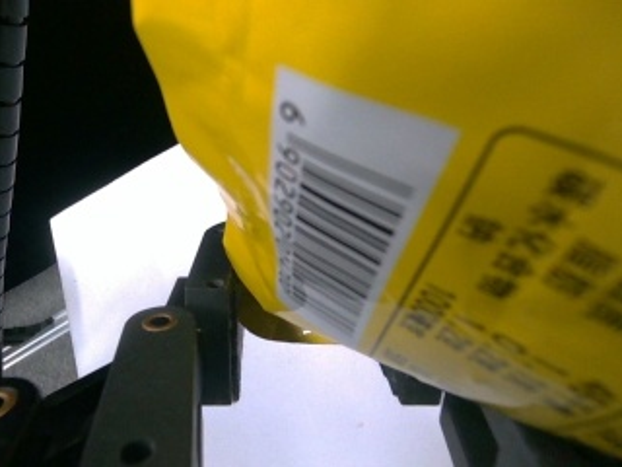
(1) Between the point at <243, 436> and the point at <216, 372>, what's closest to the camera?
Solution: Comparing the point at <243, 436> with the point at <216, 372>, the nearer to the camera is the point at <216, 372>.
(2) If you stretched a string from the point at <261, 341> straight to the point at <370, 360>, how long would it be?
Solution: The distance separating the point at <261, 341> and the point at <370, 360> is roughly 0.062 metres.
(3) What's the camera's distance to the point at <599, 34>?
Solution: In this image, the depth of the point at <599, 34> is roughly 0.035 metres.
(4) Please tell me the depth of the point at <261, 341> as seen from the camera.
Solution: Along the camera's viewing axis, the point at <261, 341> is 0.238 metres out.
